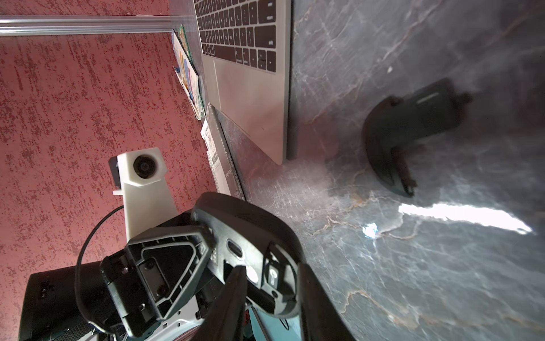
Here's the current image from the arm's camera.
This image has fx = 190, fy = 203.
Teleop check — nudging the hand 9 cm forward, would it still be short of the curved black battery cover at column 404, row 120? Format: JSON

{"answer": false}

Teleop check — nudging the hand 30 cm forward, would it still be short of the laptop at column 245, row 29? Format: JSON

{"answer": false}

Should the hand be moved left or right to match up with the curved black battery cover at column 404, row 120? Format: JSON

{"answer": "right"}

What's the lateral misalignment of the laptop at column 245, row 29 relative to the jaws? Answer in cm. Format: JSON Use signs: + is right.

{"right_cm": -2.8}

